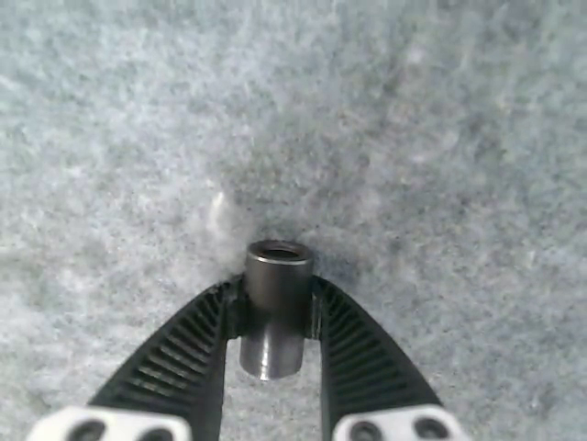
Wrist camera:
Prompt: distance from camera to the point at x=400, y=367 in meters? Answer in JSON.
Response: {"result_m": 0.088}

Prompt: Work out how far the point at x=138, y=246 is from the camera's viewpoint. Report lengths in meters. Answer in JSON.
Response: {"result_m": 0.122}

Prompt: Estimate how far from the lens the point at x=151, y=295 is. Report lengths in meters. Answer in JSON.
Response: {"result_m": 0.127}

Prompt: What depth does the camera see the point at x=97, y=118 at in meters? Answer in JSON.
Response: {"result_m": 0.111}

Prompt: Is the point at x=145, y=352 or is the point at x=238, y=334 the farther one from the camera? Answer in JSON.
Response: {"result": "point at x=238, y=334"}

